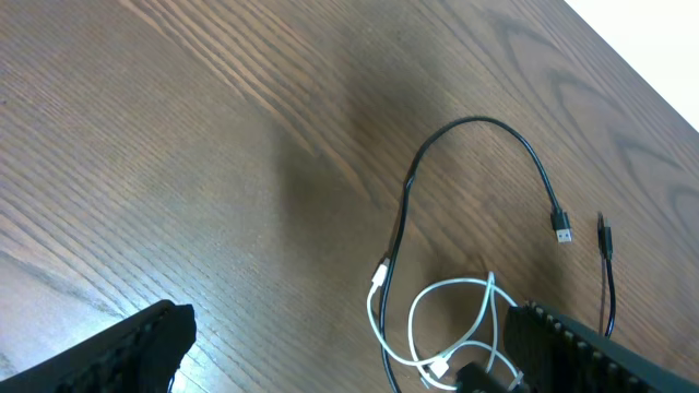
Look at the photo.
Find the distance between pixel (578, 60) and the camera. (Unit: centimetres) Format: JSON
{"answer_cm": 41.1}
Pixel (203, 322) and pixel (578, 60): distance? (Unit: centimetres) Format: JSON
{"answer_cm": 47.6}
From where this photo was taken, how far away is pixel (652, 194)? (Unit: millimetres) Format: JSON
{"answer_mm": 412}
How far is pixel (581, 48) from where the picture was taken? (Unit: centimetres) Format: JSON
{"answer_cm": 41.5}
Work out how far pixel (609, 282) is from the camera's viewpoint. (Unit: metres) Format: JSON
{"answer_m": 0.373}
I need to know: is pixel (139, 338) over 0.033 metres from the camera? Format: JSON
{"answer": true}
